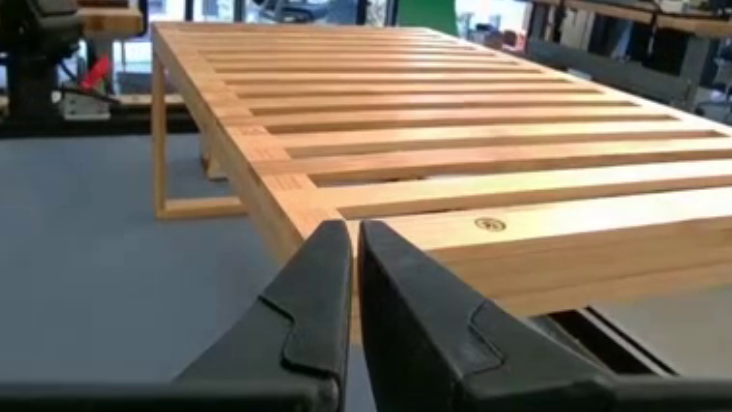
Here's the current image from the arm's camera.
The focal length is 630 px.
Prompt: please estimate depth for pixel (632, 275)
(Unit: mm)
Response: 189

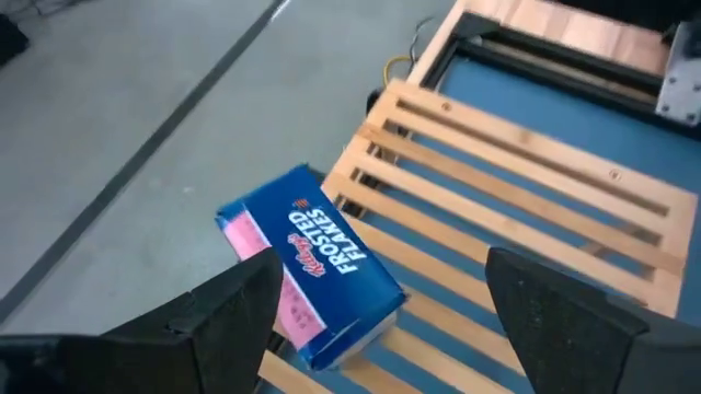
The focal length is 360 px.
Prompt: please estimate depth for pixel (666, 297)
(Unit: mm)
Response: 229

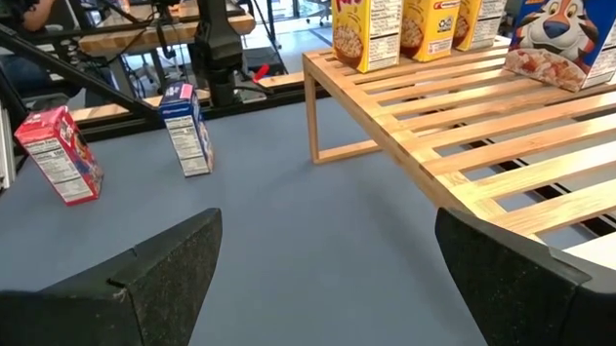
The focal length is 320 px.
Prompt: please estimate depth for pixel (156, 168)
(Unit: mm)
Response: 523

